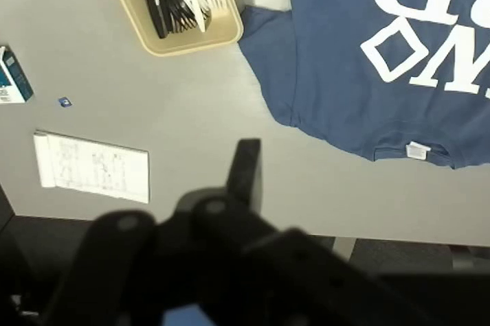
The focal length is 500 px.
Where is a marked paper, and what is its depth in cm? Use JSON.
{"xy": [92, 165], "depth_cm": 94.8}
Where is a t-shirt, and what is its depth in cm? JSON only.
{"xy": [453, 7], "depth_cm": 68.3}
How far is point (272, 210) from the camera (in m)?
0.968
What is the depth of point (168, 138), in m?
0.890
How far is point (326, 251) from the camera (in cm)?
9.3
